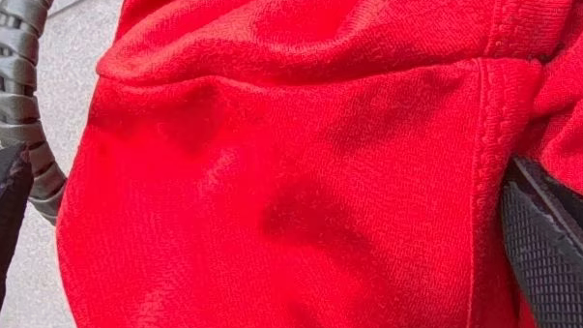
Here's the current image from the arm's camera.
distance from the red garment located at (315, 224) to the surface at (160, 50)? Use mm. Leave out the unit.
47

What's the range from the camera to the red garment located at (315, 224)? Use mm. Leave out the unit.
119

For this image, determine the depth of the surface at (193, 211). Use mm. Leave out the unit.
125

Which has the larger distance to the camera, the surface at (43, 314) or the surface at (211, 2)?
surface at (43, 314)

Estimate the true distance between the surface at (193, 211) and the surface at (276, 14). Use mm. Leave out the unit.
41

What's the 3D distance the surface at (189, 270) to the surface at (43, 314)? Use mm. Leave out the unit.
599

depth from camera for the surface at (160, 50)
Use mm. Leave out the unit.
128

